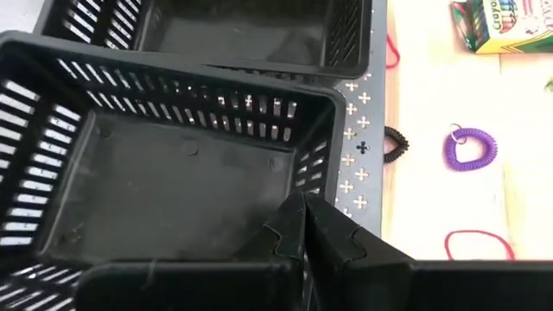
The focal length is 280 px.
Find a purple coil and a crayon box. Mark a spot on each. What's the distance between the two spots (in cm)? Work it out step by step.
Purple coil: pixel (463, 133), depth ≈ 30.0 cm
Crayon box: pixel (504, 26), depth ≈ 30.2 cm
Gap in the image plane ≈ 12.6 cm
Depth gap = 30.2 − 30.0 = 0.2 cm
Total distance = √(gap in the image plane² + depth gap²) = √(12.6² + 0.2²) = 12.6 cm
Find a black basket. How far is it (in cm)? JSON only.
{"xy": [296, 40], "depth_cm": 18.7}
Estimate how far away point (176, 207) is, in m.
0.16
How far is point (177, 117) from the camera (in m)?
0.16
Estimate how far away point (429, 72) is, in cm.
32.3
